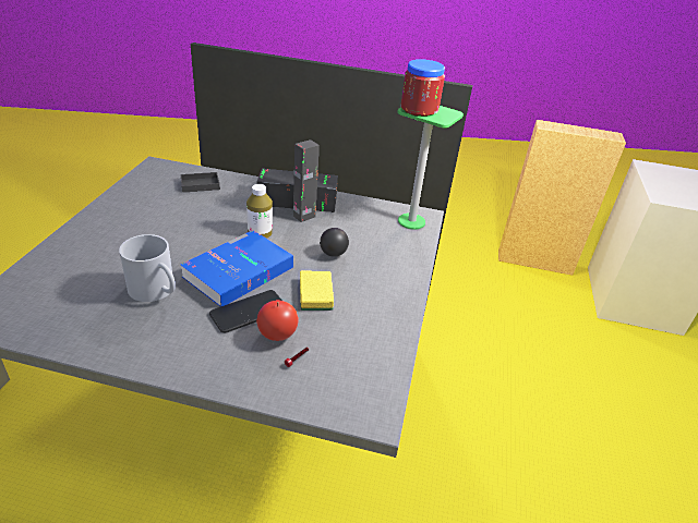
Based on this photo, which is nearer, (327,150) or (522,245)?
(327,150)

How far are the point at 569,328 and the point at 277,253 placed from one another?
66.59 inches

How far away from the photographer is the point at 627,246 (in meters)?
2.302

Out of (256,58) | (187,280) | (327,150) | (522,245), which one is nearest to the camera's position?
(187,280)

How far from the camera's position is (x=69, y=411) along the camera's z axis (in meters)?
1.890

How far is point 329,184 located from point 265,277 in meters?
0.351

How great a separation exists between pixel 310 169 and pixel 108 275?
1.649ft

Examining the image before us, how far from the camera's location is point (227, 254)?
1.196m

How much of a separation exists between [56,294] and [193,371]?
0.358 m

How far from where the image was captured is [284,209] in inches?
56.07

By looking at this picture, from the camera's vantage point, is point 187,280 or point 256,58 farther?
point 256,58

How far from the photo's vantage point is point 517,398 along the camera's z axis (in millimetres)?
2092

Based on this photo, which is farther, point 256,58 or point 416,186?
point 256,58

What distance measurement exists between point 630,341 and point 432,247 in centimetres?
151.9

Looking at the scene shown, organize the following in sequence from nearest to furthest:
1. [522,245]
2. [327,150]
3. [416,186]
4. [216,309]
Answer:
[216,309] → [416,186] → [327,150] → [522,245]

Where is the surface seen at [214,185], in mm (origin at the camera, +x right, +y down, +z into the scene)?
(-356, -201, 1468)

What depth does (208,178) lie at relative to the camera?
152.0 centimetres

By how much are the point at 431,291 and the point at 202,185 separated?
1.392m

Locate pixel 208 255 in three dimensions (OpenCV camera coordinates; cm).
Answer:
(-30.0, -1.3, 118.7)

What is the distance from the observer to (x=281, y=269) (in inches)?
47.35

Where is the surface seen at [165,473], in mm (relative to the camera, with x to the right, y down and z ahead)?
(-574, 663, 1734)

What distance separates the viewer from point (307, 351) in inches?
40.17

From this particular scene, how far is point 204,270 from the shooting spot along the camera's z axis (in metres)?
1.144
